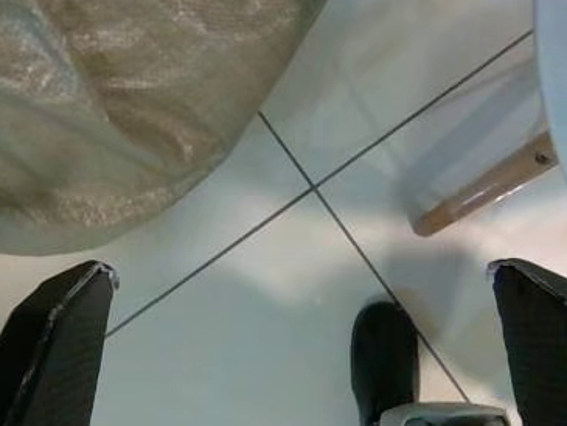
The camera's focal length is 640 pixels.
Input: Which of the two, the spot at (274, 243) or the spot at (100, 285), is further from the camera?
Output: The spot at (274, 243) lies farther out.
Input: The spot at (344, 408) is how far from the camera?
Output: The depth is 672 millimeters.
Input: I'd like the distance from the camera to the spot at (306, 358).
Output: 672 millimeters.
